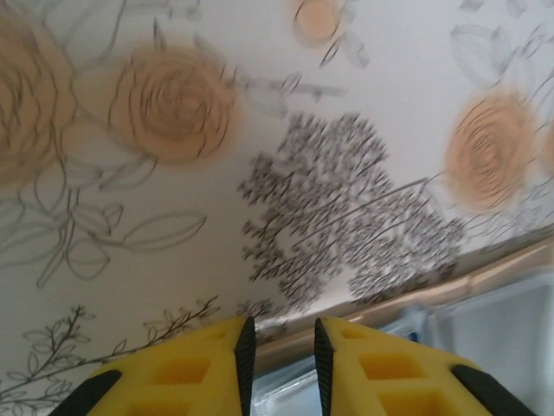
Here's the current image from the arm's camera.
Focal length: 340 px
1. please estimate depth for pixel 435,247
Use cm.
11.8 centimeters
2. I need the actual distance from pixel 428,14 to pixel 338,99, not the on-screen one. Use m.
0.038 meters
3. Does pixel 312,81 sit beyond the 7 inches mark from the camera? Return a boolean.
false
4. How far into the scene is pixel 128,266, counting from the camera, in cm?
8.4 centimeters
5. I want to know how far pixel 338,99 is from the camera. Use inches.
3.7 inches
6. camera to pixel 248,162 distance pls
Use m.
0.089 meters
